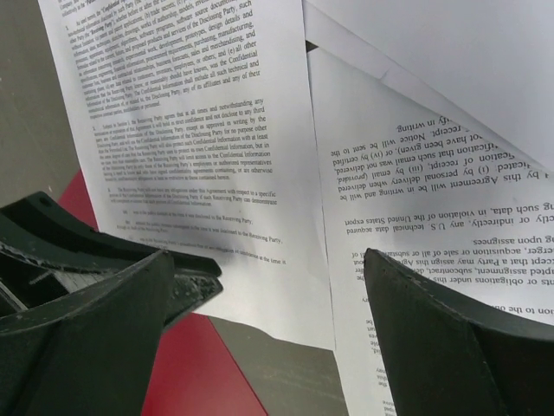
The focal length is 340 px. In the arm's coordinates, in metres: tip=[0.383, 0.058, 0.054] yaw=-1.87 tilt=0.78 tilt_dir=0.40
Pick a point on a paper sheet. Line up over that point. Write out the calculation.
Paper sheet: at (481, 52)
Where the gripper would land: (308, 230)
Offset right in the picture ≈ 0.067 m
Offset up in the picture ≈ 0.082 m
Picture right, in the arm's axes = (cos(yaw), sin(yaw)) = (cos(-1.87), sin(-1.87)) = (-0.295, -0.956)
Picture up, in the arm's axes = (-sin(yaw), cos(yaw)) = (0.956, -0.295)
Move = offset right × picture right + offset up × picture up = 0.067 × (-0.295, -0.956) + 0.082 × (0.956, -0.295) = (0.059, -0.088) m
Target = tip + move = (0.383, 0.058) + (0.059, -0.088) = (0.442, -0.030) m
Length of the move = √(0.059² + (-0.088)²) = 0.106 m
Lined up before the move (within 0.02 m)? 0.106 ≥ 0.02, so no
